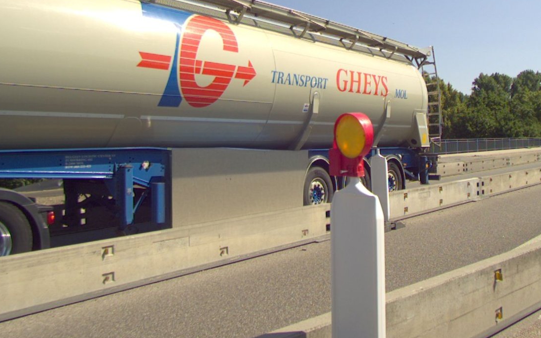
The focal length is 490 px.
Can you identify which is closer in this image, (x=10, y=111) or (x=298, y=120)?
(x=10, y=111)

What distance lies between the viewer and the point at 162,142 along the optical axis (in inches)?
285

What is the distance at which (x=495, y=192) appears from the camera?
12.6 m

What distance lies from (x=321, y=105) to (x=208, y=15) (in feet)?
9.06

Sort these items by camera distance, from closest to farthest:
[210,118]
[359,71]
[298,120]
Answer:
[210,118] < [298,120] < [359,71]

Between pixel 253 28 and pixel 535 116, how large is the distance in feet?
212

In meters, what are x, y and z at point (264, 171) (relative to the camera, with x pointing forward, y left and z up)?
(7.88, 0.10, -0.03)

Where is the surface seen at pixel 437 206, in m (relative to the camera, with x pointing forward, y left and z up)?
(10.14, -3.47, -0.74)

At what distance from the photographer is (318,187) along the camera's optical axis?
906 cm

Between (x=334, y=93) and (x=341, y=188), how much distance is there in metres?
1.78

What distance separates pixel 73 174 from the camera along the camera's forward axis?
6203 millimetres

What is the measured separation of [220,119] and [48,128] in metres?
2.59

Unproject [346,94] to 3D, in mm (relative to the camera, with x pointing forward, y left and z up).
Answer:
(9556, -1512, 1417)

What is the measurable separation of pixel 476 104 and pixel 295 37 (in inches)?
2953

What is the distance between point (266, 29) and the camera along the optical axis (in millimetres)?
8276

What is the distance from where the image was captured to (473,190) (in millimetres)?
11434

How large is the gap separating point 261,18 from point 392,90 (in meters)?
3.73

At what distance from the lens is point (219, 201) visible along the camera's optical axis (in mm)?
7265

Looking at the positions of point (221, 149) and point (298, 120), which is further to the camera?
point (298, 120)

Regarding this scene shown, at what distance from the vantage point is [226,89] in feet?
24.2

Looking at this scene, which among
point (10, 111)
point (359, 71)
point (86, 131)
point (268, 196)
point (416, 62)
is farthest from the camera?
point (416, 62)

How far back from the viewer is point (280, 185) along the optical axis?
322 inches

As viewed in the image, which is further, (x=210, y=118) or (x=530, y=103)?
(x=530, y=103)
